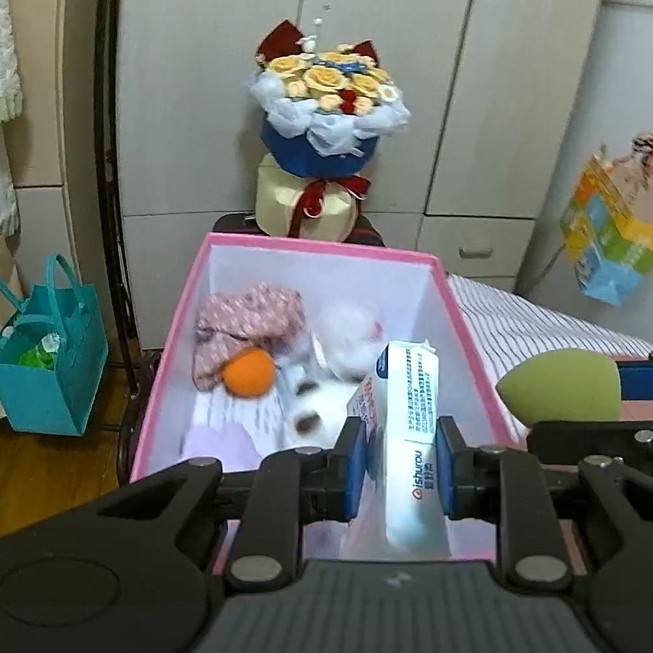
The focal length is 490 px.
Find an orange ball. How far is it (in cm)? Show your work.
Pixel: (247, 372)
Endpoints: (234, 354), (265, 395)
Size in the image = √((265 - 234)² + (395 - 354)²) = 51 px
Actual size ≈ 4.1 cm
Distance = focal length · actual size / size in the image = 490 · 4.1 / 51 = 39.4 cm
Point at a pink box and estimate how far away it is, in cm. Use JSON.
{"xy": [319, 249], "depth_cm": 41.3}
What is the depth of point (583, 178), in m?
1.00
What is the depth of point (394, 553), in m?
0.12
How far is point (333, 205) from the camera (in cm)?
84.8
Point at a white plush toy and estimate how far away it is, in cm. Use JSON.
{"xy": [319, 408], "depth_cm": 31.1}
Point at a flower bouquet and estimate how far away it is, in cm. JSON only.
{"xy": [325, 109], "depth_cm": 67.8}
